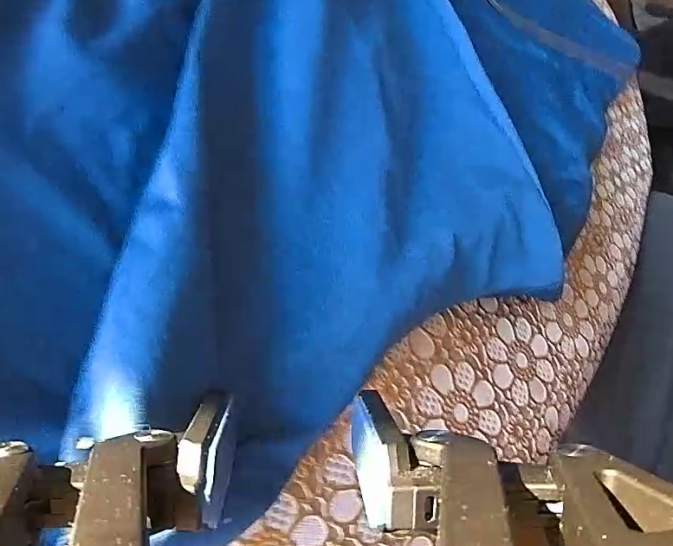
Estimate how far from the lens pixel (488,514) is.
The camera is 0.077 meters from pixel (488,514).
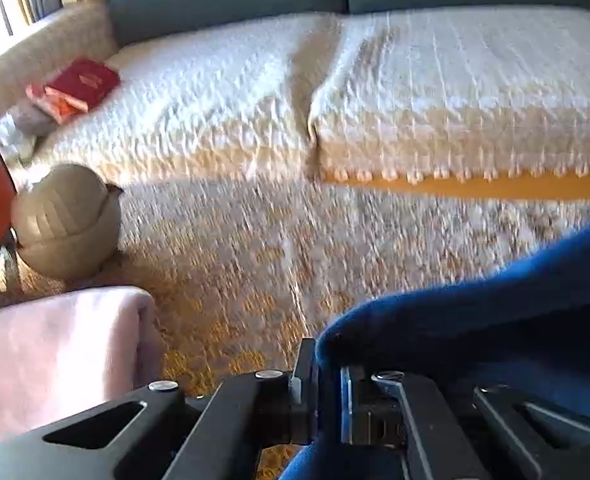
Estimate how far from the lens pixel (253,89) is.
The camera is 0.679 meters from pixel (253,89).
